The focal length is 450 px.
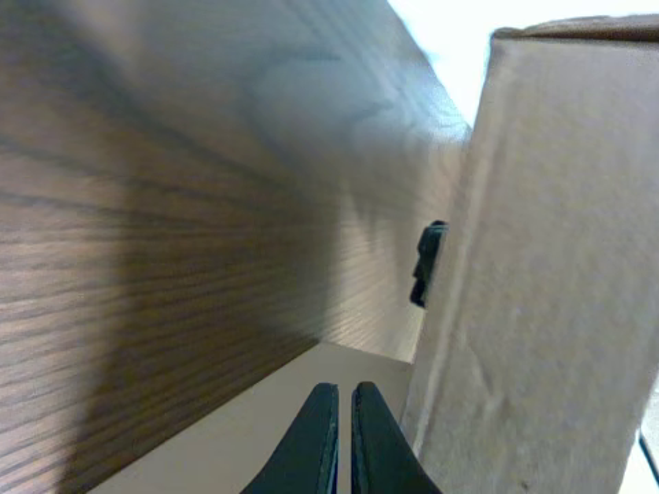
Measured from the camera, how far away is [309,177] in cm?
26.7

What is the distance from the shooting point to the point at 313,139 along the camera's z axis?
0.262 m

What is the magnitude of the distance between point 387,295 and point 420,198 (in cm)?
13.6

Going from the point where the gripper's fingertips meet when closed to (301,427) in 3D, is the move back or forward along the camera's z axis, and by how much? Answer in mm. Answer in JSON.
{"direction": "back", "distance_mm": 23}

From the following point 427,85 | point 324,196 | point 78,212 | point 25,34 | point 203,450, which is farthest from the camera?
point 427,85

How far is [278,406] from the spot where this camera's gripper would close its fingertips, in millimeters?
136

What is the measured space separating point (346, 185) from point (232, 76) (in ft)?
0.481

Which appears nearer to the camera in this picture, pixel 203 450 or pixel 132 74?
pixel 132 74

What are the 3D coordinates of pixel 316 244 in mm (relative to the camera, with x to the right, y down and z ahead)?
(-8, -1, 290)

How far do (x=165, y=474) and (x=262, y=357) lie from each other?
9.0cm

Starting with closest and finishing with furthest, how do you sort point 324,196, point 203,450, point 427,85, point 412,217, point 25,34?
point 25,34, point 203,450, point 324,196, point 427,85, point 412,217

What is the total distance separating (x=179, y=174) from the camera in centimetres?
16.9

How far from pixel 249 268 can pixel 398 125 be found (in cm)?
24.9

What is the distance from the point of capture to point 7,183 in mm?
115

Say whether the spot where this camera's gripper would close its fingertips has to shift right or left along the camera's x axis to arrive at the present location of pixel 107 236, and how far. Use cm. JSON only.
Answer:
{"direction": "left", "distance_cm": 7.3}

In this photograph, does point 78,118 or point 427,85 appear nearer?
point 78,118

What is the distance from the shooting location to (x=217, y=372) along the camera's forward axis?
0.697 feet

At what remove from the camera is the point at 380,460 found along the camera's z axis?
0.062m

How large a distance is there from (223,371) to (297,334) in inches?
3.00

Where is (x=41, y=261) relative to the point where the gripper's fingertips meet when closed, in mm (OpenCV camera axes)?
(-82, -30, 31)

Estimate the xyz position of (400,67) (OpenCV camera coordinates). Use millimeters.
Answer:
(62, -157, 388)

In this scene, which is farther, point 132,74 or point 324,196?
point 324,196

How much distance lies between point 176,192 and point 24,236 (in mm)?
57

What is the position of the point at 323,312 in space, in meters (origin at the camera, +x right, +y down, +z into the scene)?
(-0.004, 0.046, 0.319)

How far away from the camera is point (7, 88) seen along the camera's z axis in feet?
0.364

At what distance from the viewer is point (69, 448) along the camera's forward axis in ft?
0.473

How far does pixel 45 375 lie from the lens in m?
0.133
